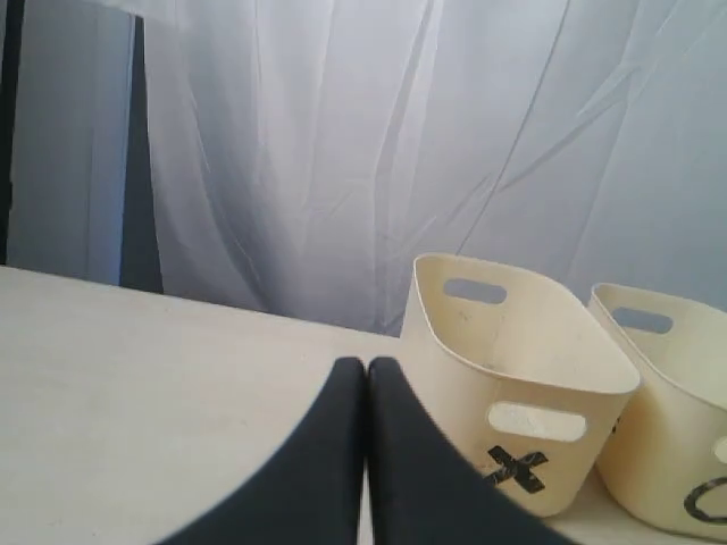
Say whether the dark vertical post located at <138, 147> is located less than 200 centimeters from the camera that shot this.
Yes

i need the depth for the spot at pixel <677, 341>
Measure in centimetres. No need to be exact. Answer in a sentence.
The camera is 70 centimeters from the spot at pixel <677, 341>.

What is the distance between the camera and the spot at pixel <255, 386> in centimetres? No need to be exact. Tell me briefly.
Estimated at 59 centimeters.

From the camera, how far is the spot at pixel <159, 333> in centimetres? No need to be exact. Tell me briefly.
Roughly 64 centimeters from the viewpoint.

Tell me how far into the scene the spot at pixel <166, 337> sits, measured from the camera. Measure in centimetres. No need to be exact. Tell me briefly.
64 centimeters.

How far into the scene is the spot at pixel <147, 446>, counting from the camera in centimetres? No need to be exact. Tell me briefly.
About 48 centimeters.

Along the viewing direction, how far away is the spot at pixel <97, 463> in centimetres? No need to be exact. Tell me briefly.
45 centimeters.

